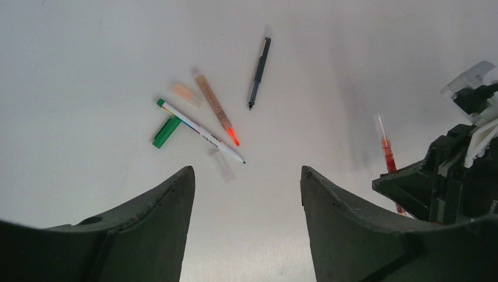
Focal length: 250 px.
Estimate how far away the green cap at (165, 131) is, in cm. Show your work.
True size ~ 4.4 cm
Edge pixels: (154, 145), (177, 117)
Size in pixels = sqrt((177 - 154)**2 + (145 - 117)**2) = 36 px
Depth = focal length * true size / size in pixels = 250 * 4.4 / 36 = 30.6 cm
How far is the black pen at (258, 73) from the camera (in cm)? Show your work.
True size ~ 10.5 cm
Edge pixels: (249, 109), (268, 37)
Size in pixels = sqrt((268 - 249)**2 + (109 - 37)**2) = 74 px
Depth = focal length * true size / size in pixels = 250 * 10.5 / 74 = 35.5 cm
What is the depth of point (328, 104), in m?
0.370
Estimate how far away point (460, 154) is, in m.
0.215
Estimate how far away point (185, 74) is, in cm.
32.5
